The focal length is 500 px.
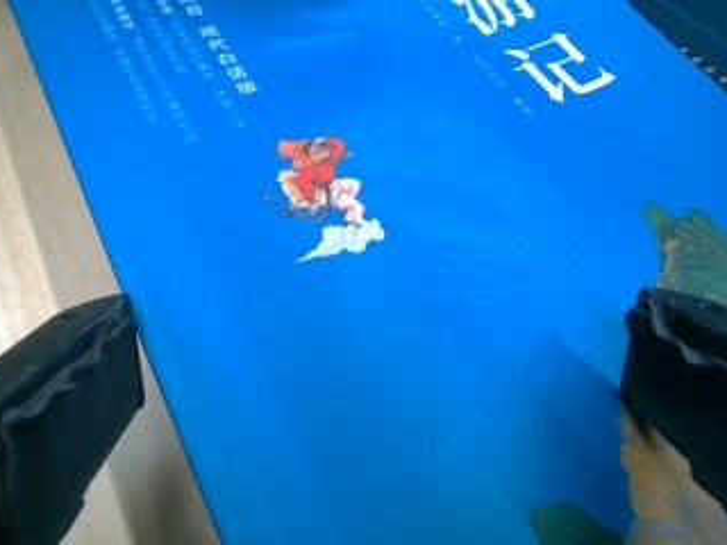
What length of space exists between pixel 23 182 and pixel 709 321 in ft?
0.526

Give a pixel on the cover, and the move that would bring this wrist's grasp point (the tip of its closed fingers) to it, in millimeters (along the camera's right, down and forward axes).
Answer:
(369, 284), offset (-2, -4, -16)

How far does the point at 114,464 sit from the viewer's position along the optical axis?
98mm

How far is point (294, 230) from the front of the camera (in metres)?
0.099

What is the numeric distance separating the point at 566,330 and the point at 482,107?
2.71 inches

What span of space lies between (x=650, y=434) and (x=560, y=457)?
0.019 m

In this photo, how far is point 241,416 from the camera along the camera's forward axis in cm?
8.0

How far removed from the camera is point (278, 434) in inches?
3.14

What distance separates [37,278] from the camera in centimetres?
11.8

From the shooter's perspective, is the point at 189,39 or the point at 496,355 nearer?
the point at 496,355

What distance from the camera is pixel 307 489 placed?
0.077 metres

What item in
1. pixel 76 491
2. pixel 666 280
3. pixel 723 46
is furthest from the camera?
pixel 723 46

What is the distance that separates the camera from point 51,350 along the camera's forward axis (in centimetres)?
6.3

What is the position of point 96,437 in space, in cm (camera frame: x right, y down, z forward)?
(-3.8, 2.3, 6.8)

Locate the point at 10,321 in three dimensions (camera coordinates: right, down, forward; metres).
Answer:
(-0.083, 0.011, 0.111)

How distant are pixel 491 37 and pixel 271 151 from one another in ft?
0.307

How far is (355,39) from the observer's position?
0.481ft

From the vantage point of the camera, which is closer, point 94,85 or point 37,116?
point 94,85
